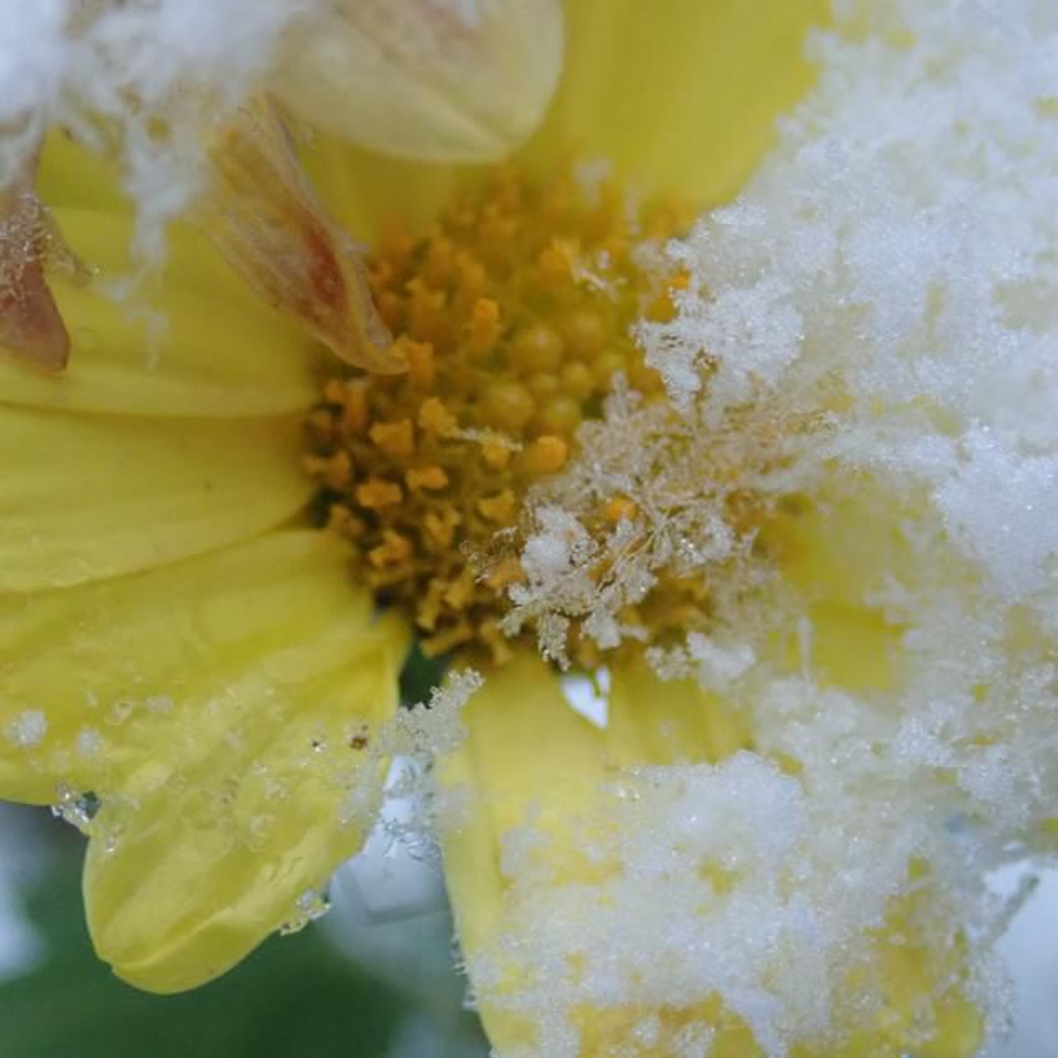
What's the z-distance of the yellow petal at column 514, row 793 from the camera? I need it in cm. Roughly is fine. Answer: 8 cm
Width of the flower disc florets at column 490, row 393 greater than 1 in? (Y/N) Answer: N
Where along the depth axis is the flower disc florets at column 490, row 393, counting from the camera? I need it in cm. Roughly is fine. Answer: 8 cm
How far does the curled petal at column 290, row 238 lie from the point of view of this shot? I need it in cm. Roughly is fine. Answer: 7 cm
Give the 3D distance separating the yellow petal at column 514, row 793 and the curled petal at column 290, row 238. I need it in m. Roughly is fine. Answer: 0.02 m
